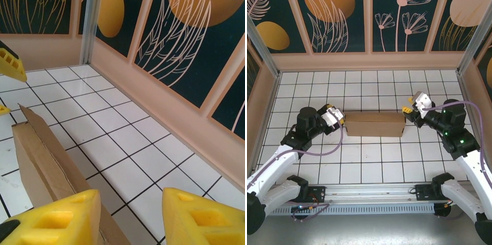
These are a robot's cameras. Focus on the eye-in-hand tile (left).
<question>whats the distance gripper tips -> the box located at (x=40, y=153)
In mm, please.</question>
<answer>The gap is 240 mm.</answer>
